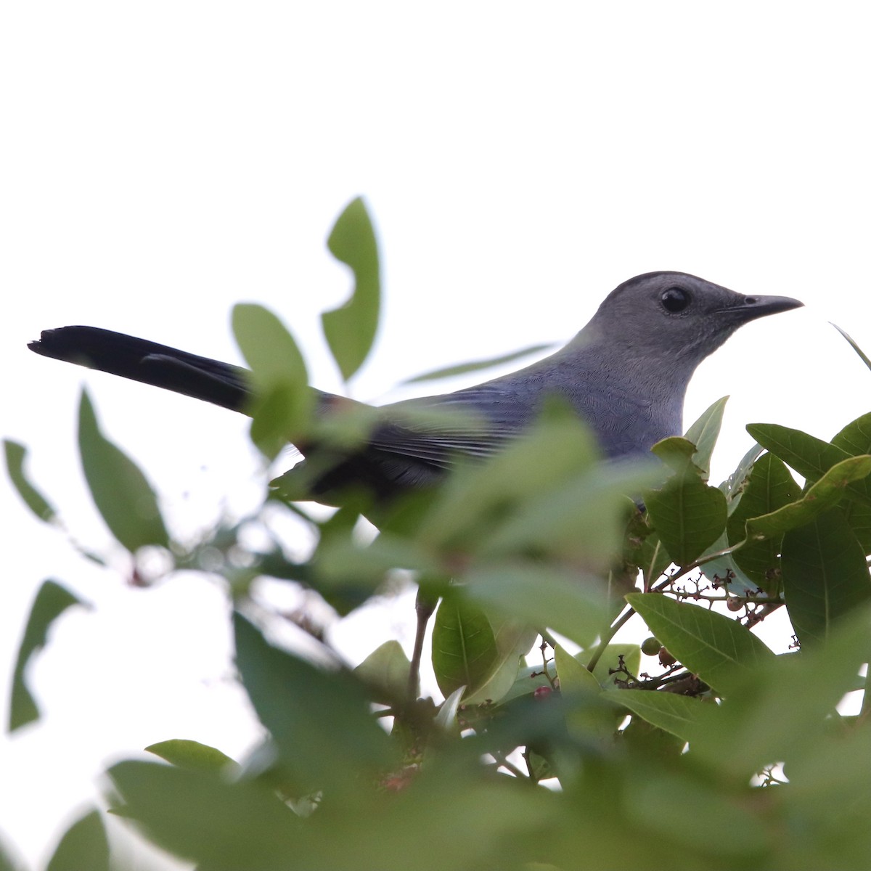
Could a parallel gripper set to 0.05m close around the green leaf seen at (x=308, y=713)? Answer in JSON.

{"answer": true}

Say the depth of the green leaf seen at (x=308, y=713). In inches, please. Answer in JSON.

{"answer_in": 15.7}

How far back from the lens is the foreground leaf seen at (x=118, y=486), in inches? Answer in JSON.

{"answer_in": 16.3}

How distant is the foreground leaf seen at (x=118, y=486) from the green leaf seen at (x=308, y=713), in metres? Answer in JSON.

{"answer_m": 0.076}

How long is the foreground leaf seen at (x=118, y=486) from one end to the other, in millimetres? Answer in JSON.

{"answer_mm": 42}

